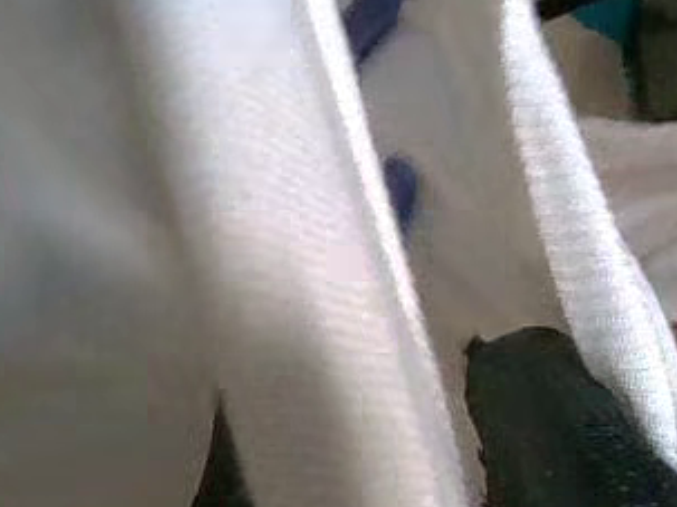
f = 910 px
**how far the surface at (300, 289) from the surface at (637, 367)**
Roughly 1.4 inches.

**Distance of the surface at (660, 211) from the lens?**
Roughly 28.0 inches.

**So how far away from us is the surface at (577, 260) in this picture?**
Roughly 3.2 inches.

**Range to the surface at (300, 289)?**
Roughly 2.5 inches.

